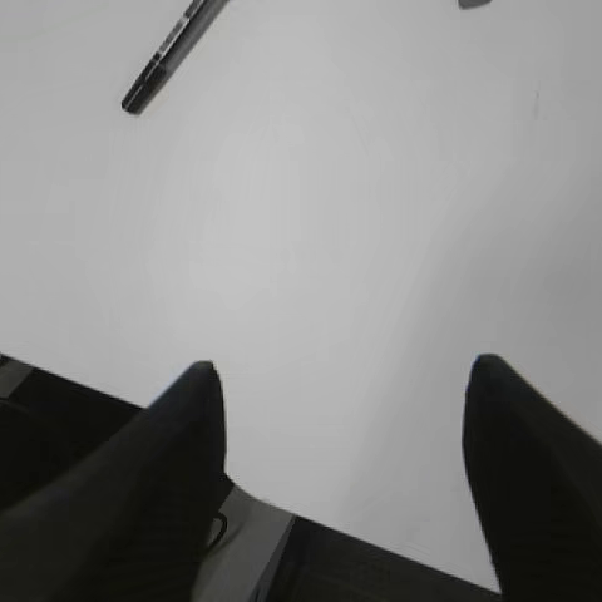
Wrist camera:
Input: Are the gripper and the black pen aligned to within 40 millimetres? Write 1 for yes and 0 for no.
Output: 0
Input: gripper pushed 90 millimetres where it points... still short of the black pen? Write 1 for yes and 0 for no.
Output: 1
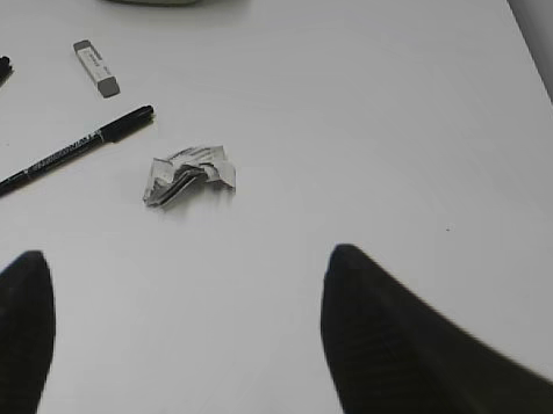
Input: gripper pushed 100 millimetres where it points... still short of the black pen seen at (131, 122)? Write 1 for yes and 0 for no.
Output: 1
